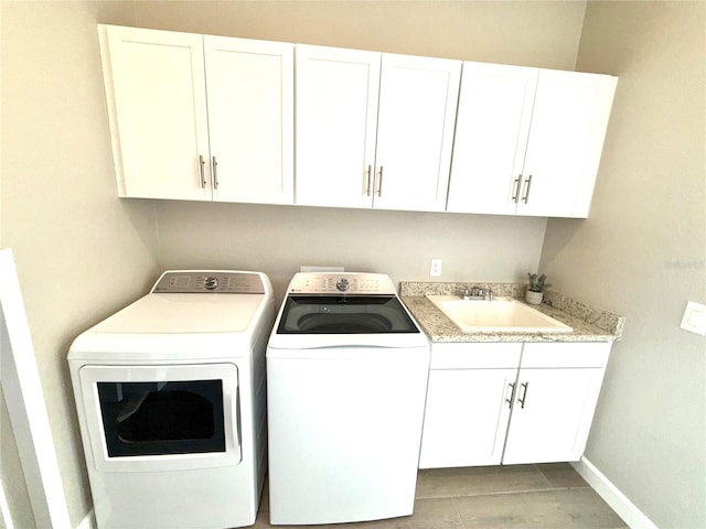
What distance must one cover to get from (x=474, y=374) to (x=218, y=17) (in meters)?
2.30

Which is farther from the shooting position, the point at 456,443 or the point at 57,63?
the point at 456,443

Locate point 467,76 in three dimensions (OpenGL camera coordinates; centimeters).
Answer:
(57, 93, -146)

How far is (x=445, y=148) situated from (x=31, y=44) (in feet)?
5.51

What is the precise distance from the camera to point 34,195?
3.39ft

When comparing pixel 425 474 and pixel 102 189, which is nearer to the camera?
pixel 102 189

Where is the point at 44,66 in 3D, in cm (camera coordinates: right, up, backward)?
(-111, 71, -106)

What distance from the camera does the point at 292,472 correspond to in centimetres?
129

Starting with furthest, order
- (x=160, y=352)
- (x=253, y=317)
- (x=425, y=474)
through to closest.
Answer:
(x=425, y=474) → (x=253, y=317) → (x=160, y=352)

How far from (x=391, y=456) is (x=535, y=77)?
1.98m

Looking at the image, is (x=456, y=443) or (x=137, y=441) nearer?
(x=137, y=441)

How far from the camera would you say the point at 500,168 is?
5.26ft

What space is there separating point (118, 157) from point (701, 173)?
2566 mm

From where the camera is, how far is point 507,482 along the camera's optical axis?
1.69m

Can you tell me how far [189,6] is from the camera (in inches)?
61.3

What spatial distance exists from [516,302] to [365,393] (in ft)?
4.35

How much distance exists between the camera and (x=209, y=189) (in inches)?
58.0

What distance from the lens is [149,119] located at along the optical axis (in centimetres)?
137

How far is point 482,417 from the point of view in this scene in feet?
5.04

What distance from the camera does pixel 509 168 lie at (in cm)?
161

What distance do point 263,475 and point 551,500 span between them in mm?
1546

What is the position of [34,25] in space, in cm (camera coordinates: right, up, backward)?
(-110, 82, -102)

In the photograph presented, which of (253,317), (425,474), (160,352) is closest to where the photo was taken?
(160,352)
